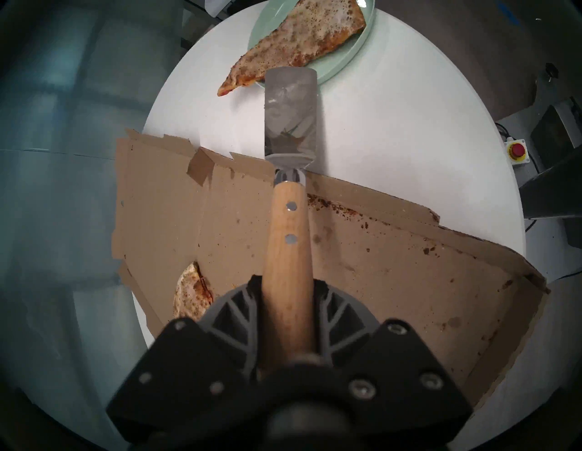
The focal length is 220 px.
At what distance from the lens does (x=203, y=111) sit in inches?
15.15

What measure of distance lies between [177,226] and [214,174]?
0.521 ft

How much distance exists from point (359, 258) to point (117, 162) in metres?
0.76

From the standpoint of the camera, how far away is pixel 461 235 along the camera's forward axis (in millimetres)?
145

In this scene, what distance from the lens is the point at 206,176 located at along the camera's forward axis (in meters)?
0.35

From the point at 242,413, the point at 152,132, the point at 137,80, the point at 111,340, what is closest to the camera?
the point at 242,413

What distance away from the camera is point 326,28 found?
0.21 meters

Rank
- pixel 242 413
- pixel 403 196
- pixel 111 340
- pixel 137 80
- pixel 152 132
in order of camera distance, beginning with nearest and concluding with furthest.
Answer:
1. pixel 242 413
2. pixel 403 196
3. pixel 152 132
4. pixel 111 340
5. pixel 137 80

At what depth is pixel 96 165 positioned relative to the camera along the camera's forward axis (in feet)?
2.32

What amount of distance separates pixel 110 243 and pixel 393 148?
0.91 meters

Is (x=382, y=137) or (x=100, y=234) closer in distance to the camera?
(x=382, y=137)

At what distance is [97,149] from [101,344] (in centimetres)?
69.9

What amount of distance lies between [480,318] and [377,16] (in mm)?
308

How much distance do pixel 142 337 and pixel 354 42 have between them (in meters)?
1.01

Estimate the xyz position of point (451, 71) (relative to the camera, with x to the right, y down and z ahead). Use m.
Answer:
(0.142, -0.134, 0.160)

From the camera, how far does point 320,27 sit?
8.54 inches

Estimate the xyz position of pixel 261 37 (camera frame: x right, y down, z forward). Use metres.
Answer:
(-0.040, -0.265, 0.280)

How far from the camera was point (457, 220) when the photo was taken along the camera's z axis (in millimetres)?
165

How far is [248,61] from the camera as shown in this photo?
0.27 meters

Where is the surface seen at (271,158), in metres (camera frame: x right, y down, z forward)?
(-0.017, -0.063, 0.212)

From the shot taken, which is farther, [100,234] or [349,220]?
[100,234]

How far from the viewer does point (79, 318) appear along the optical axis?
57.1 centimetres
